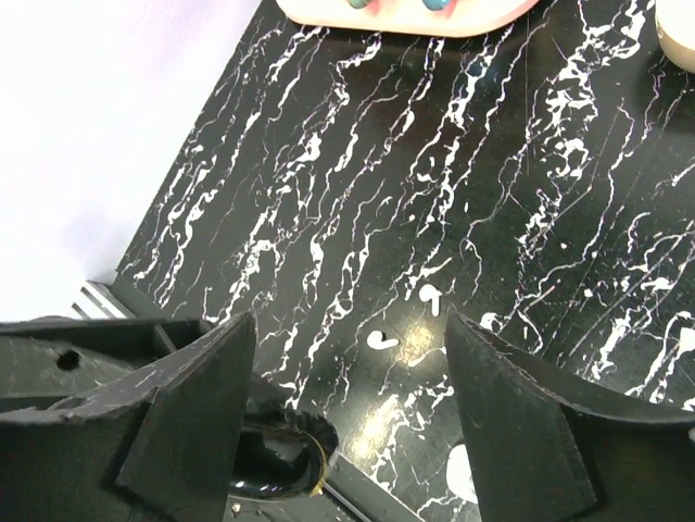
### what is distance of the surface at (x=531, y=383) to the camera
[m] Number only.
0.083

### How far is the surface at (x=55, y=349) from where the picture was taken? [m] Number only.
0.157

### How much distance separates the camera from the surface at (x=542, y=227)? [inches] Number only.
16.1

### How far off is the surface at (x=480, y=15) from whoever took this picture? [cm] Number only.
46.2

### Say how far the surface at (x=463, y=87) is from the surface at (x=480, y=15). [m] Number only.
0.075

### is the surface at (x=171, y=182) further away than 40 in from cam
No.

